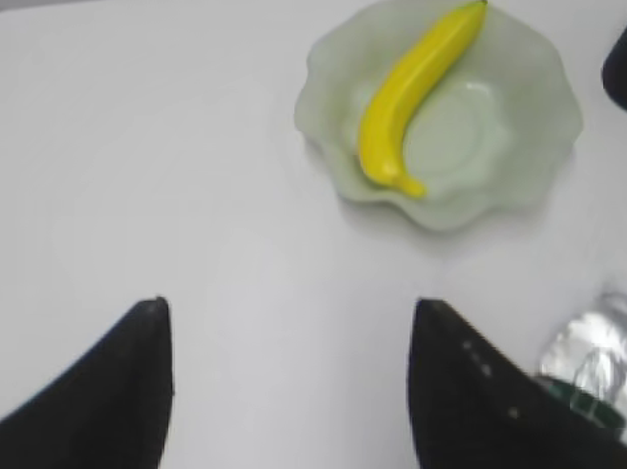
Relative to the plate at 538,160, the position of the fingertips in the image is lower.
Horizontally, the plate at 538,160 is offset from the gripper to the right.
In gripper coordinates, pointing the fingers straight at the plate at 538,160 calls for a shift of 20 cm right and 10 cm down.
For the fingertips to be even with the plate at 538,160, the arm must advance 36 cm.
